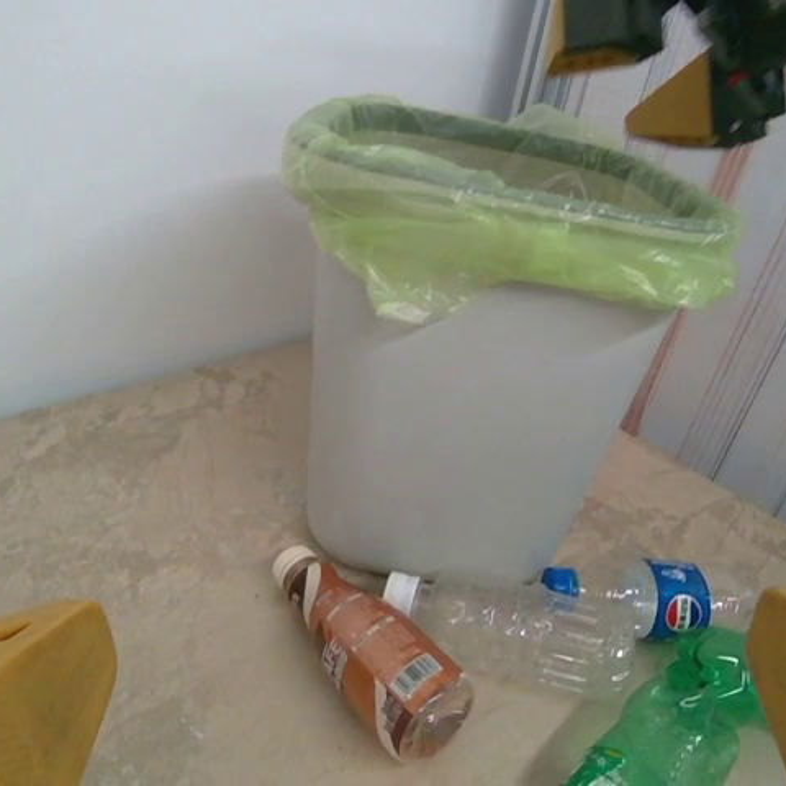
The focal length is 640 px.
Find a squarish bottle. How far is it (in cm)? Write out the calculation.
Position in the image: (675, 598)
Endpoints: (646, 638), (652, 559)
Apparent size = sqrt((652 - 646)**2 + (638 - 559)**2) = 79 px
Real size ~ 5.4 cm
Depth = focal length * real size / apparent size = 640 * 5.4 / 79 = 43.7 cm
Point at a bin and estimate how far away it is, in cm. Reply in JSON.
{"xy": [508, 266], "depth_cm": 31.4}
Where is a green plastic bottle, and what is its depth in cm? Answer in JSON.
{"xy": [675, 736], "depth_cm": 35.1}
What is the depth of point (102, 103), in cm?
52.4
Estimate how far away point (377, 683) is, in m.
0.350
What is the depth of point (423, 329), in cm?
34.4
